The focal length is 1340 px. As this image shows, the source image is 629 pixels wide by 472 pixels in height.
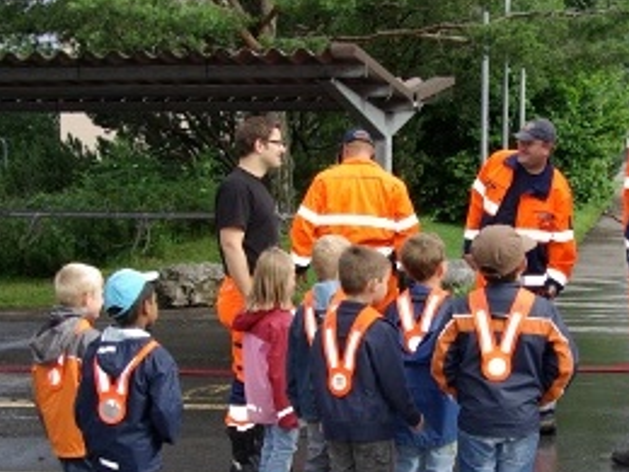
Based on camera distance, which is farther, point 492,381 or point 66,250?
point 66,250

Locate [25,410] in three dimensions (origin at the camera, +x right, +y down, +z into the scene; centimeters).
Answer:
(-199, 121, 933)

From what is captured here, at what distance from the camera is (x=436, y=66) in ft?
71.0

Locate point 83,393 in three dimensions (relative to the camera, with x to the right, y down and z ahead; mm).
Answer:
(-843, 576, 4935)

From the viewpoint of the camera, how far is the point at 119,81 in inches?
407

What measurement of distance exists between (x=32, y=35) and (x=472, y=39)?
19.9ft

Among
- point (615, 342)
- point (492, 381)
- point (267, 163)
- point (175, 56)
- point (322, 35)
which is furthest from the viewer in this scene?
point (322, 35)

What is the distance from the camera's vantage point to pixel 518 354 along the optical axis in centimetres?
482

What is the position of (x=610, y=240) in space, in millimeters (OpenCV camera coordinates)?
(6289, 93, 28135)

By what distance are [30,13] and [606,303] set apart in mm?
8586

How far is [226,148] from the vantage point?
2145cm

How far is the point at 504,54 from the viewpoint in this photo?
18.3 meters

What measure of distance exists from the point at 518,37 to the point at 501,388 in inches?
536

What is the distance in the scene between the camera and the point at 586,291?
17.5 m

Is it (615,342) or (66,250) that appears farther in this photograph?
(66,250)

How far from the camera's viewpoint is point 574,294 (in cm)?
1718

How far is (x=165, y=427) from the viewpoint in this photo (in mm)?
4914

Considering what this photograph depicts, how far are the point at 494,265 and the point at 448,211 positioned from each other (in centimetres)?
2362

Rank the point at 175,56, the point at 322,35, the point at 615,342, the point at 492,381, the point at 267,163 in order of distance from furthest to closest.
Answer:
the point at 322,35 > the point at 615,342 > the point at 175,56 > the point at 267,163 > the point at 492,381

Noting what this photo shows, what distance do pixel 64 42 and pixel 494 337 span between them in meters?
14.4

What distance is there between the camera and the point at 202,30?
1565cm

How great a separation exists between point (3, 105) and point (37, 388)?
23.5ft

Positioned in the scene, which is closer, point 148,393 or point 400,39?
point 148,393
